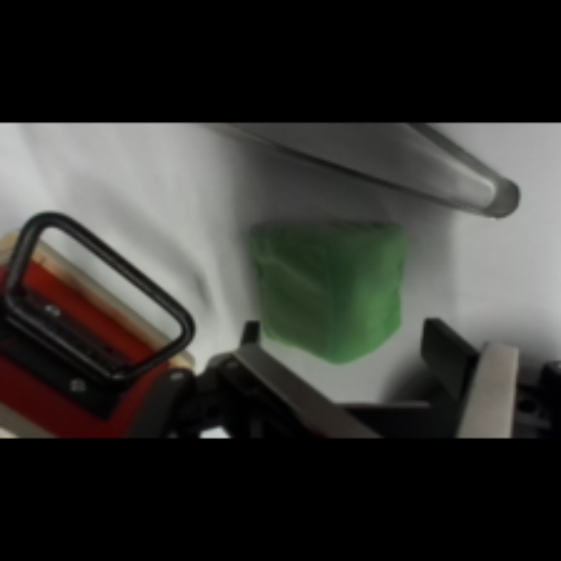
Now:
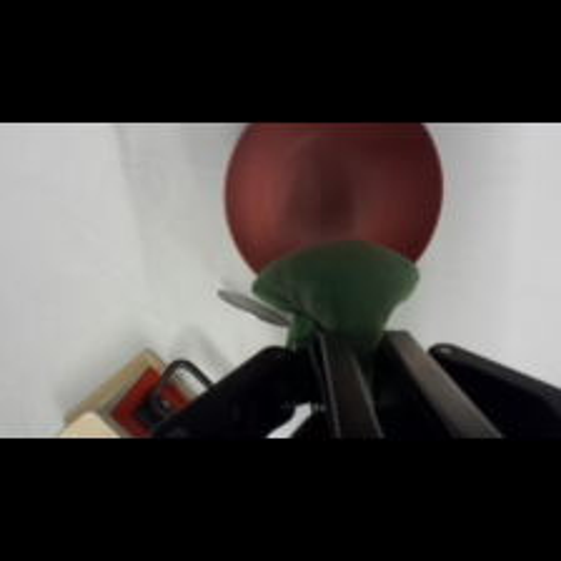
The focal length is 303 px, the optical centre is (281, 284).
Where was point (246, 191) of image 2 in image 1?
out of view
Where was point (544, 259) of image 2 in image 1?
out of view
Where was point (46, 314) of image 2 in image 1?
out of view
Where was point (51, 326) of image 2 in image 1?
out of view
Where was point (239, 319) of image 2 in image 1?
[168, 148]
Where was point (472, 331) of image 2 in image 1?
out of view
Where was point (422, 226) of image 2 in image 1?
out of view
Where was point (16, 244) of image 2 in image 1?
out of view
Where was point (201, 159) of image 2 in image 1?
out of view
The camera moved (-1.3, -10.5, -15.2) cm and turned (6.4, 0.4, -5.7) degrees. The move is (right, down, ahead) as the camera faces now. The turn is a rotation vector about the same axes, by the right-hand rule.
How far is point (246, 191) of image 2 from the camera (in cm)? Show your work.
In image 1: out of view, so can't triangulate
Depth by eye: about 26.9 cm
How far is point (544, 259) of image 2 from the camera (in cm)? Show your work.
In image 1: out of view, so can't triangulate
Depth by eye: about 30.6 cm
